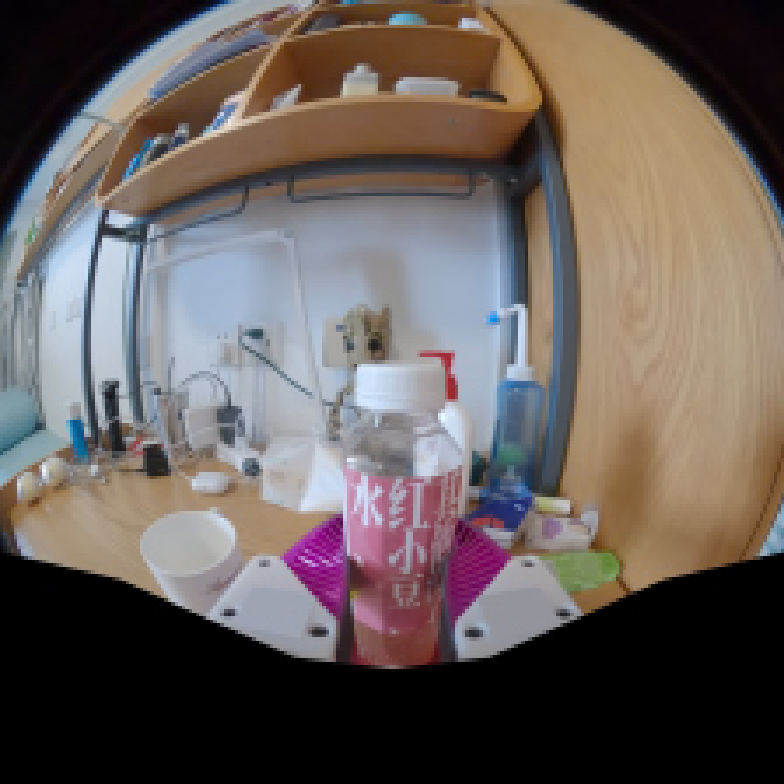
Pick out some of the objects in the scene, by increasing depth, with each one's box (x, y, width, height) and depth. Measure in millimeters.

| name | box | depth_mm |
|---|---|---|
| white cup | [140, 511, 105, 105] | 175 |
| white wet wipes pack | [525, 508, 73, 45] | 274 |
| blue package | [466, 497, 66, 39] | 303 |
| white red pump bottle | [420, 350, 52, 168] | 308 |
| blue squeeze wash bottle | [486, 304, 56, 193] | 363 |
| white computer mouse | [192, 472, 39, 22] | 376 |
| black power adapter | [144, 441, 28, 35] | 377 |
| black power adapter | [217, 406, 28, 42] | 462 |

